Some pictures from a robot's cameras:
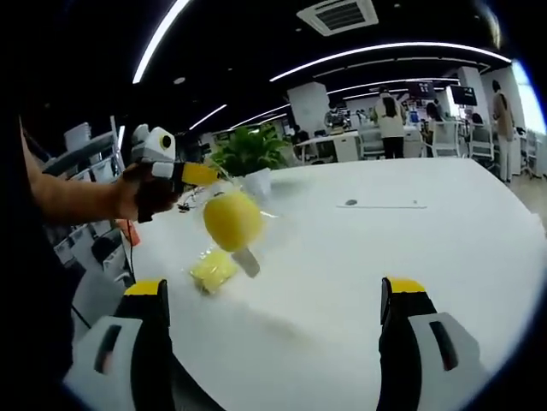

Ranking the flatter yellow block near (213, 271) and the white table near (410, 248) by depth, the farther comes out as the flatter yellow block.
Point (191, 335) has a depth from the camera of 230 millimeters.
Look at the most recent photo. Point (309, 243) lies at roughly 417 millimeters from the camera.
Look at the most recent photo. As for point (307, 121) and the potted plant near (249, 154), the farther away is point (307, 121).
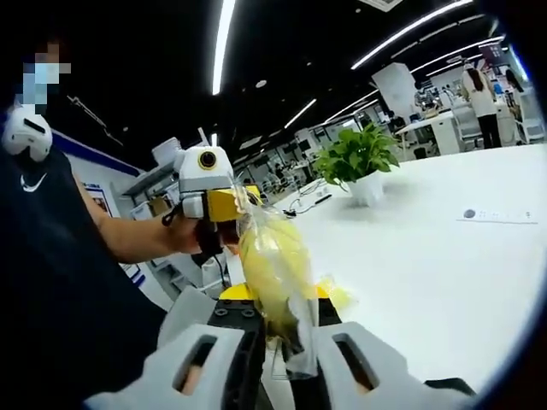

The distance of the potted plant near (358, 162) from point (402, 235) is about 302 millimeters.
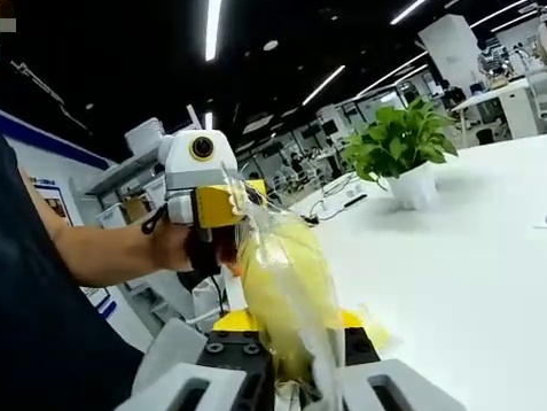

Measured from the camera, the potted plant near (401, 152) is 562 millimeters away.
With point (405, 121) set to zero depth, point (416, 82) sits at 3580 millimeters.
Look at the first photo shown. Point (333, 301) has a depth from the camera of 247 millimeters.
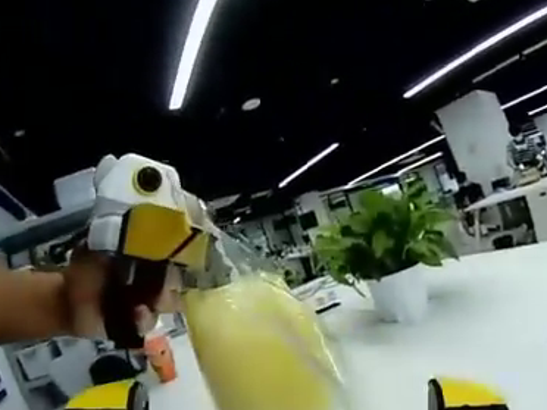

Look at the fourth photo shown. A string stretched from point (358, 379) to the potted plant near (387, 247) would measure 289 millimeters.
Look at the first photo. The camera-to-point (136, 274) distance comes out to 451 millimeters.
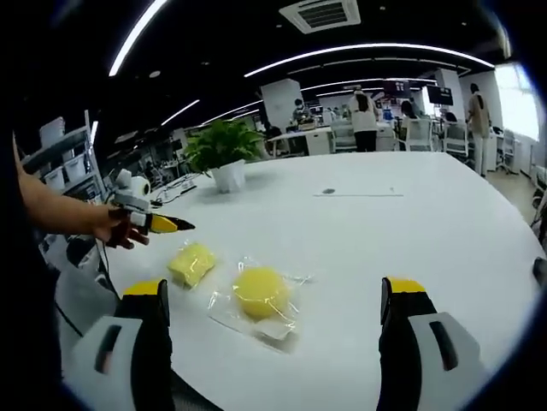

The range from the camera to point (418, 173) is 524 millimeters.
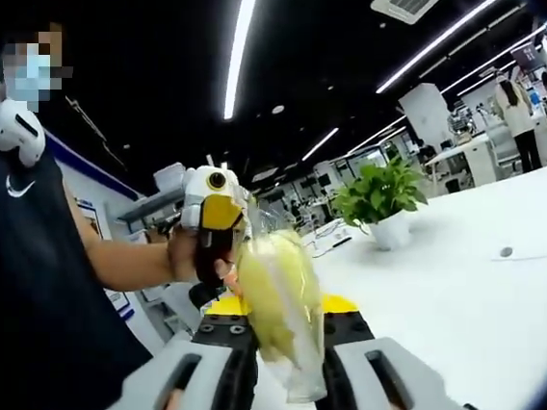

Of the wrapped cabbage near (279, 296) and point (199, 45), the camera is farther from point (199, 45).
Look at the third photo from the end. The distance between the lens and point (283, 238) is 5377 millimeters.
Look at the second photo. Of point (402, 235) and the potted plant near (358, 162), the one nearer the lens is point (402, 235).
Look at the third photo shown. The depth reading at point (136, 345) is 1697 millimeters.
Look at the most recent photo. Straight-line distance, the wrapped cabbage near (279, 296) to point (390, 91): 5601 millimeters.
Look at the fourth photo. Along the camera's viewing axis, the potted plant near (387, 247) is 634 millimeters out.
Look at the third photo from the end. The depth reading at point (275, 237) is 5393 millimeters.
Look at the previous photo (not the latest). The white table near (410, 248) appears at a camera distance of 257 millimeters.
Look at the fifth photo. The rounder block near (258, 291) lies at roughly 229 millimeters from the camera.
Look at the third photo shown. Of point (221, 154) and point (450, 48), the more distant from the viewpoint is point (450, 48).
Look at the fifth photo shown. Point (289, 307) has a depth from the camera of 231 millimeters.
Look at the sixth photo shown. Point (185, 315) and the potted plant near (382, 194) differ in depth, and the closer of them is the potted plant near (382, 194).
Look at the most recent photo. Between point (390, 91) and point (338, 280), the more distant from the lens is point (390, 91).
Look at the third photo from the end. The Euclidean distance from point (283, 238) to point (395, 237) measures 4752 millimeters.
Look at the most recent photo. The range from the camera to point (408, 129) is 4278 millimeters.
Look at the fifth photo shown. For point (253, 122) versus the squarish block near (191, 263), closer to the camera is the squarish block near (191, 263).
